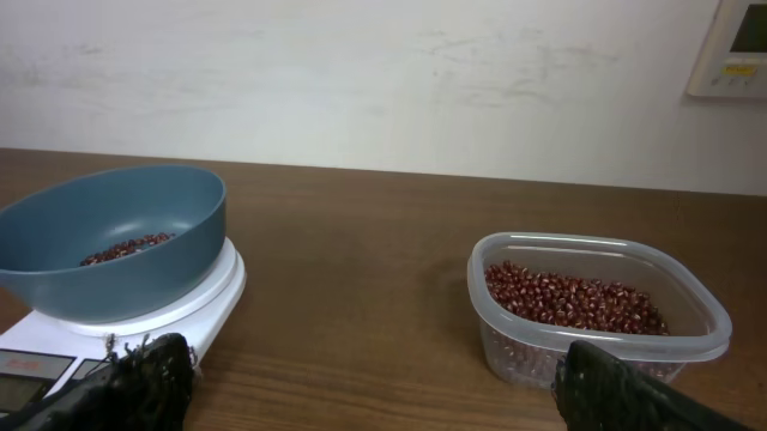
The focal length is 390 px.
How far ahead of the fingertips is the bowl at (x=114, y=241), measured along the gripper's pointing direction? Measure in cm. 24.7 cm along the approach axis.
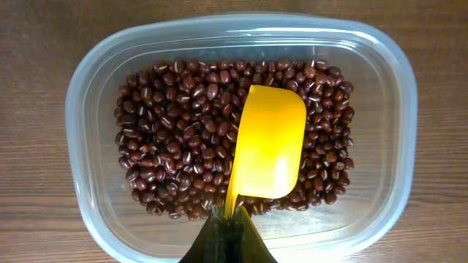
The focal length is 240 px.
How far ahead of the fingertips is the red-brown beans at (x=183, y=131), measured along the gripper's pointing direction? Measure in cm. 4.1 cm along the approach axis.
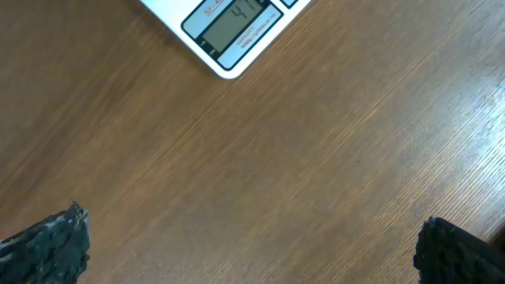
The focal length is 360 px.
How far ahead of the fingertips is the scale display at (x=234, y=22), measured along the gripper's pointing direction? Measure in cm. 22.5 cm along the approach axis.
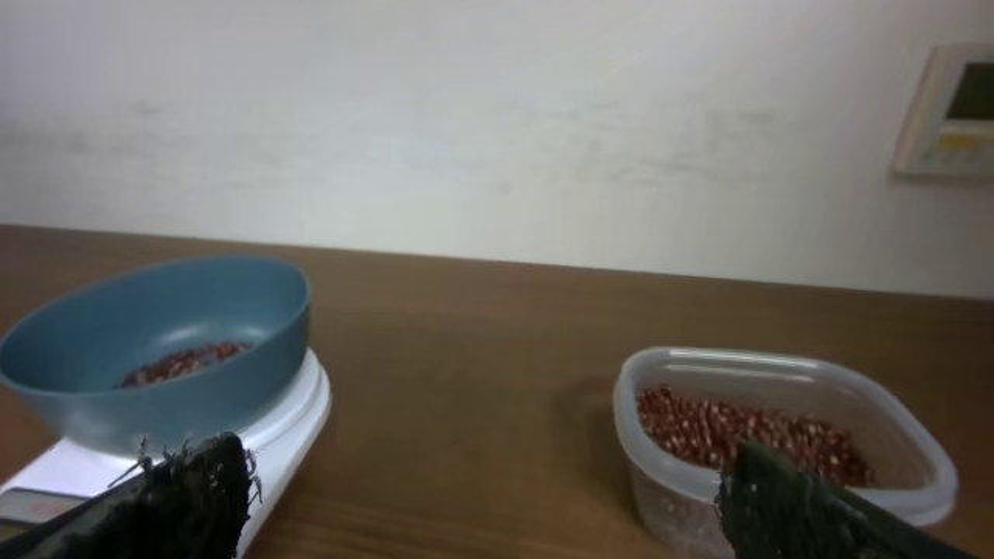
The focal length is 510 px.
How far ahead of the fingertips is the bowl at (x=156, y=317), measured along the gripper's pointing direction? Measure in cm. 25.3 cm along the approach axis.
